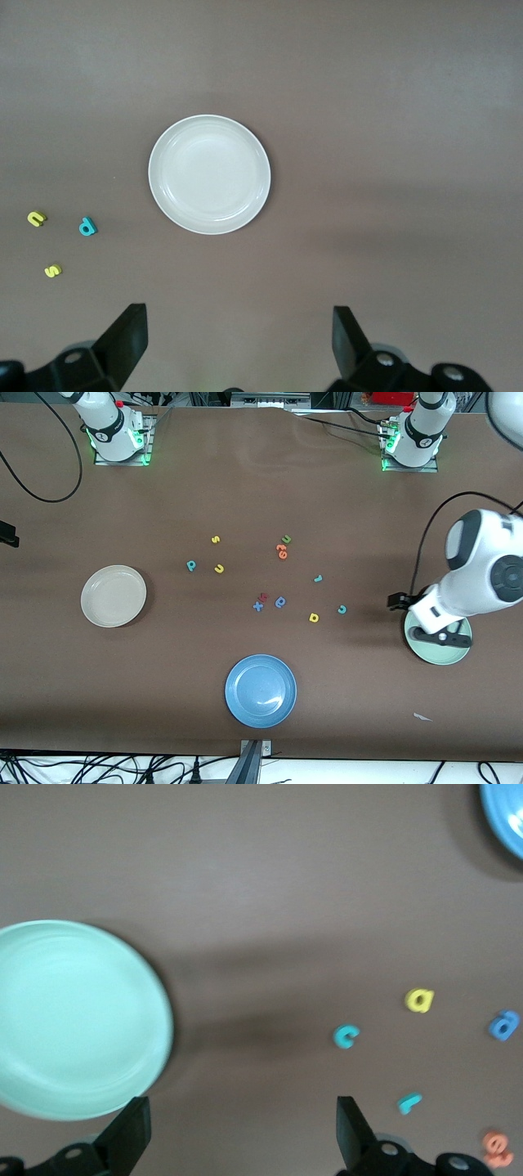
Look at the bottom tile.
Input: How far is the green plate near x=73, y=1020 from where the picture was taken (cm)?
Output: Roughly 31.7 centimeters
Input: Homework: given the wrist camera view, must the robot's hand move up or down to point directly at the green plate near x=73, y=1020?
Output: Up
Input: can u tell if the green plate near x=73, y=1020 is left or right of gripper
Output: Left
